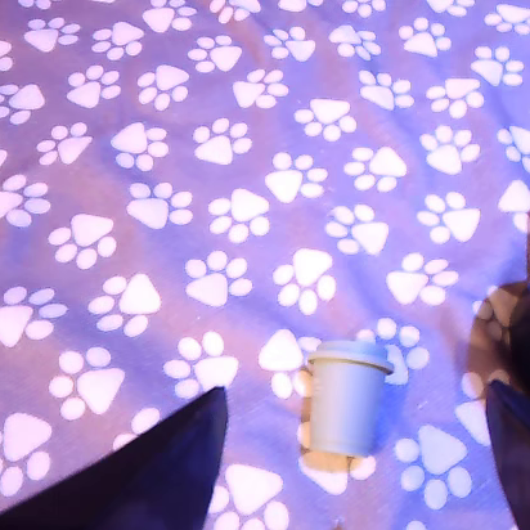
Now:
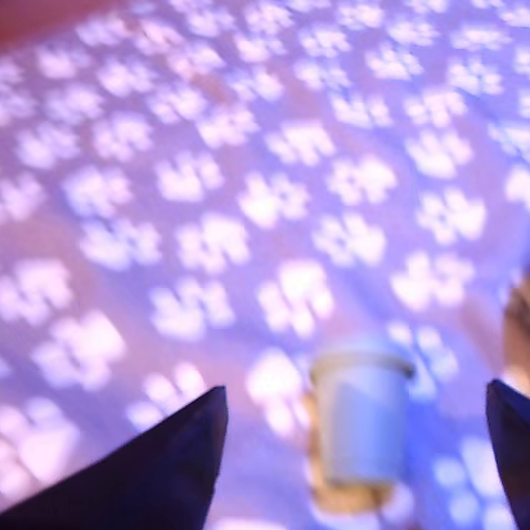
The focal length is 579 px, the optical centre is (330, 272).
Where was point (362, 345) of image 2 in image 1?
[353, 350]
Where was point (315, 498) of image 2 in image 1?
[303, 455]
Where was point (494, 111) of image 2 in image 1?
[508, 105]
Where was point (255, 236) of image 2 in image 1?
[274, 209]
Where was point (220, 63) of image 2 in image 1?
[257, 8]
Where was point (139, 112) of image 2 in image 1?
[176, 55]
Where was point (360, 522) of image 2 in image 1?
[334, 479]
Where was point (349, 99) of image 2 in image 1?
[375, 71]
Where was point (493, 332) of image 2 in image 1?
[462, 337]
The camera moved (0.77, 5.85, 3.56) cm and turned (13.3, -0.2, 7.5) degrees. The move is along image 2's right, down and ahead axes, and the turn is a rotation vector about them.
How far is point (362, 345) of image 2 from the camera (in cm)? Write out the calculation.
Same point in image 1: (353, 350)
Lens distortion: small
Corrected for the turn = (353, 350) rotated by (-13.3, 0.2, -7.5) degrees = (376, 489)
Parallax in y = 489 - 345 = 144 px
Pixels from centre = 489 - 272 = 217 px
Depth = (focal length * move down - pixels from centre * move ahead) / parallax = (579 * 5.85 - 217 * 3.56) / 144 = (3387.15 - 772.52) / 144 = 2614.63 / 144 = 18.2 cm
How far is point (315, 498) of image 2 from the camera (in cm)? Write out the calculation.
Same point in image 1: (303, 455)
Lens distortion: small
Corrected for the turn = (303, 455) rotated by (-13.3, 0.2, -7.5) degrees = (338, 619)
Parallax in y = 619 - 498 = 121 px
Pixels from centre = 619 - 272 = 347 px
Depth = (focal length * move down - pixels from centre * move ahead) / parallax = (579 * 5.85 - 347 * 3.56) / 121 = (3387.15 - 1235.32) / 121 = 2151.83 / 121 = 17.8 cm
